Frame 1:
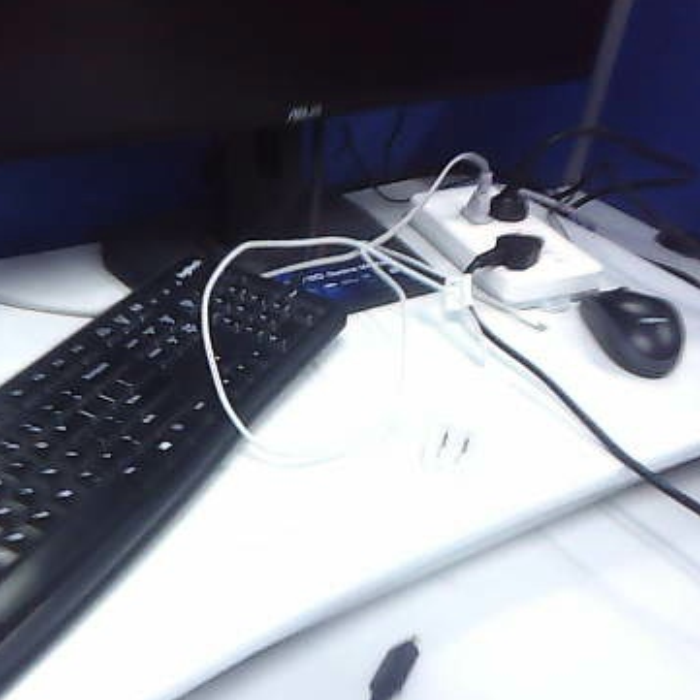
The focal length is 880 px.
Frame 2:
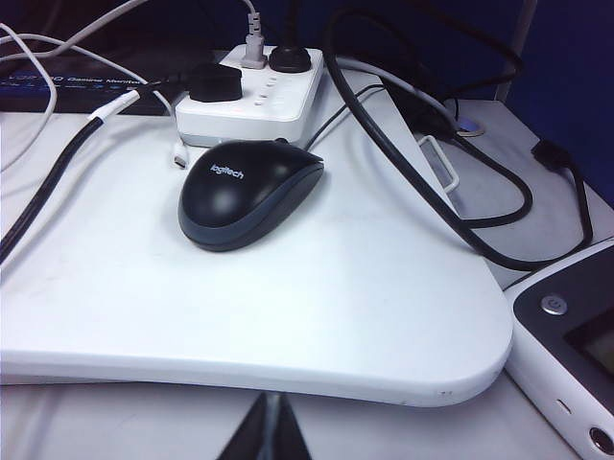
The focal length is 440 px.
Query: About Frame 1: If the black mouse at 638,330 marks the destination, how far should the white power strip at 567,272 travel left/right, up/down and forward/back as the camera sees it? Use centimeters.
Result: 3.0 cm right, 5.5 cm down and 6.5 cm back
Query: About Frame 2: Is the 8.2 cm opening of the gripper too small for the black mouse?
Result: no
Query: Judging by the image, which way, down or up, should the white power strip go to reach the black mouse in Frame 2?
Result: down
